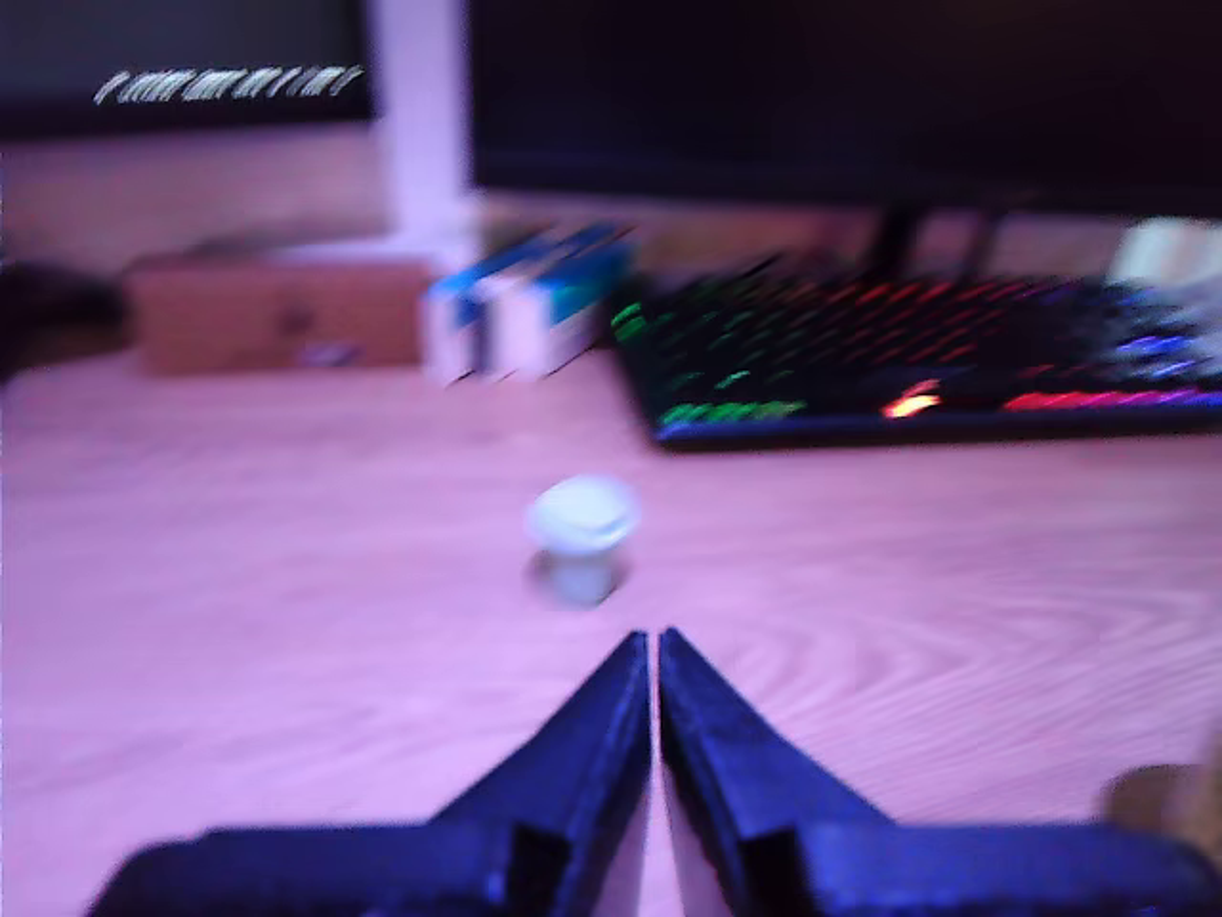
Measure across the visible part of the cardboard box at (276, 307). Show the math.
Real size ≈ 5.5 cm
Edges: (276, 258), (278, 366)
Size in pixels = √((278 − 276)² + (366 − 258)²) = 108 px
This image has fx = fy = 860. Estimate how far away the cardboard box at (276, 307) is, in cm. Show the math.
Distance = focal length × real size ÷ size in pixels = 860 × 5.5 ÷ 108 = 43.8 cm
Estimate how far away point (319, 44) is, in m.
0.399
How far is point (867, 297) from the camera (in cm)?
49.4
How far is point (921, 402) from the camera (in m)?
0.434
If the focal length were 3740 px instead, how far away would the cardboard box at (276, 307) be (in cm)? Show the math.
Distance = focal length × real size ÷ size in pixels = 3740 × 5.5 ÷ 108 = 190.5 cm
